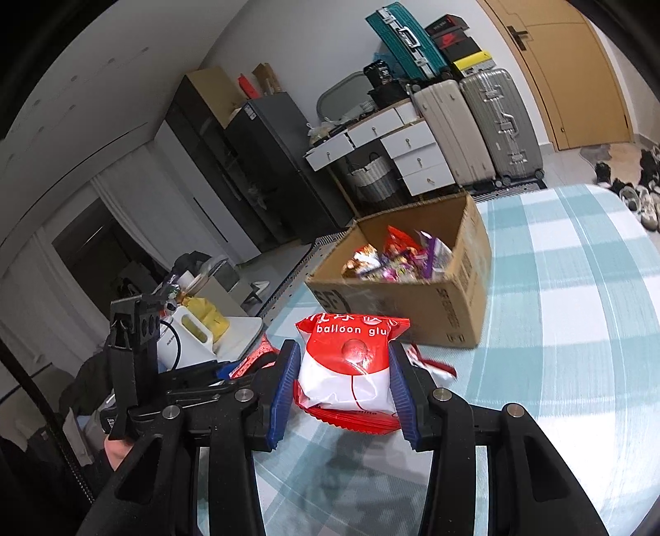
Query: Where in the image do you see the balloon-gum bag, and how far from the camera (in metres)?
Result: (350, 371), 0.1 meters
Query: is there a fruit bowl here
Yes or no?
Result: No.
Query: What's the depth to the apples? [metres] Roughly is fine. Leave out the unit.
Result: Not in view.
